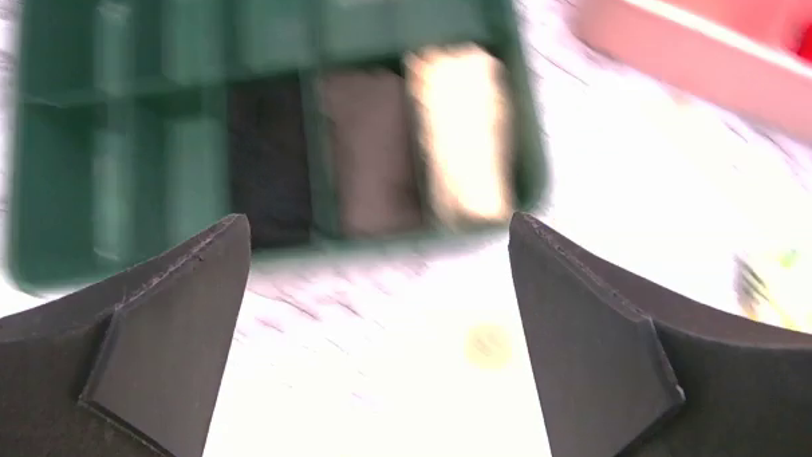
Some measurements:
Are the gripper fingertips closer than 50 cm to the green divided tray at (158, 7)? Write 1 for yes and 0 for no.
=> 1
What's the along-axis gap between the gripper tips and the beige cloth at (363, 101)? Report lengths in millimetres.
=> 150 mm
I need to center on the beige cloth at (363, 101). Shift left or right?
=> left
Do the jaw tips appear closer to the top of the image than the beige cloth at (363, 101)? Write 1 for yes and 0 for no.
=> 0
